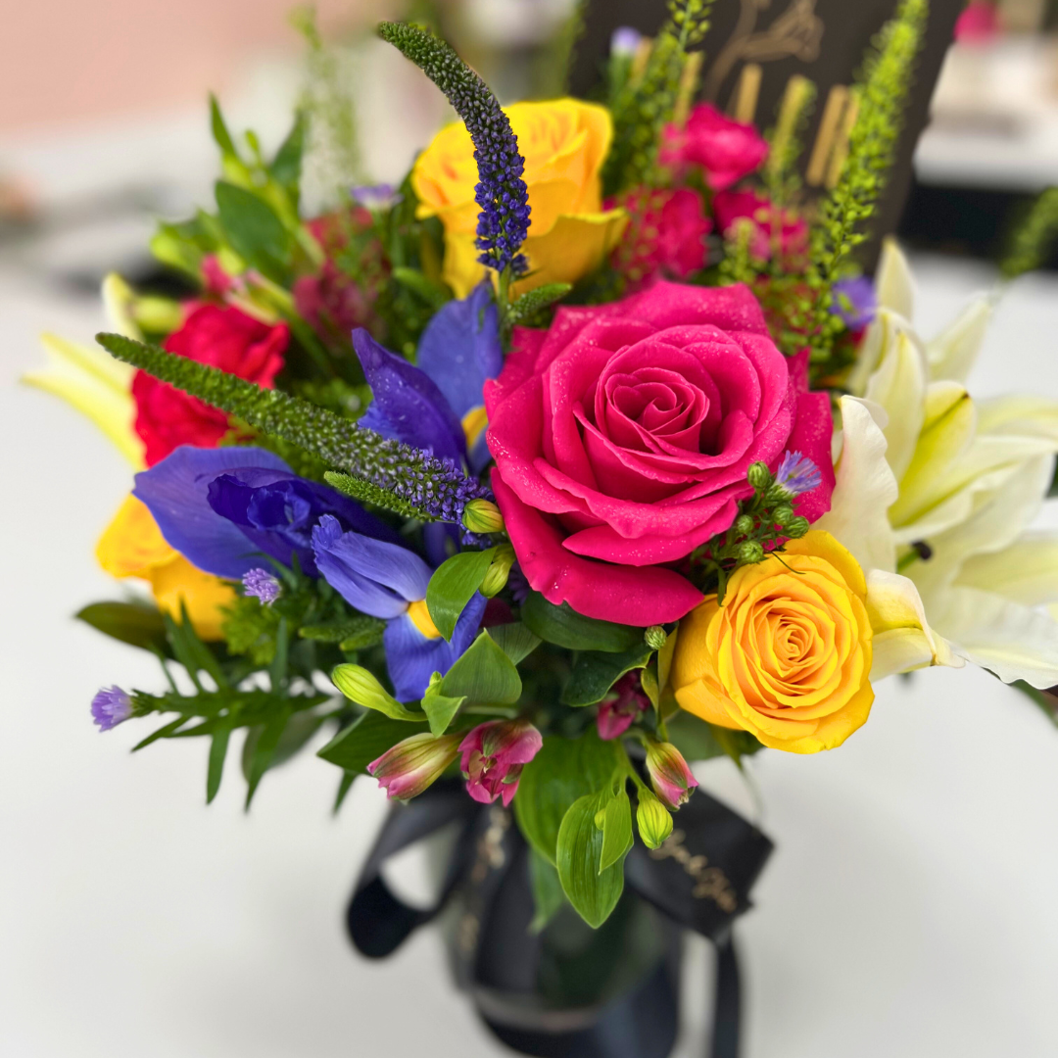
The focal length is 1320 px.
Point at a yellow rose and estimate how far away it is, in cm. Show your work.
Location: (783, 649)
Opposite edges: (724, 725), (853, 557)
Apparent size = √((853 − 724)² + (725 − 557)²) = 212 px
Actual size ≈ 5.6 cm
Depth = focal length × actual size ÷ apparent size = 1320 × 5.6 ÷ 212 = 34.9 cm
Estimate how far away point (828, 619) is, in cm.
34.9
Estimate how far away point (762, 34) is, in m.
0.49
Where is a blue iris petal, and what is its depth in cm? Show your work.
Location: (194, 507)
Opposite edges: (187, 445), (223, 576)
Apparent size = √((223 − 187)² + (576 − 445)²) = 136 px
Actual size ≈ 4.0 cm
Depth = focal length × actual size ÷ apparent size = 1320 × 4.0 ÷ 136 = 38.8 cm
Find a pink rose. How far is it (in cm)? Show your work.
Location: (644, 441)
Opposite edges: (523, 571), (761, 314)
Apparent size = √((761 − 523)² + (571 − 314)²) = 350 px
Actual size ≈ 9.4 cm
Depth = focal length × actual size ÷ apparent size = 1320 × 9.4 ÷ 350 = 35.5 cm
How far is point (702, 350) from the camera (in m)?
0.36
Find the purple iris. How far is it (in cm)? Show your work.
Location: (243, 510)
Opposite edges: (133, 491), (396, 533)
Apparent size = √((396 − 133)² + (533 − 491)²) = 266 px
Actual size ≈ 7.7 cm
Depth = focal length × actual size ÷ apparent size = 1320 × 7.7 ÷ 266 = 38.2 cm
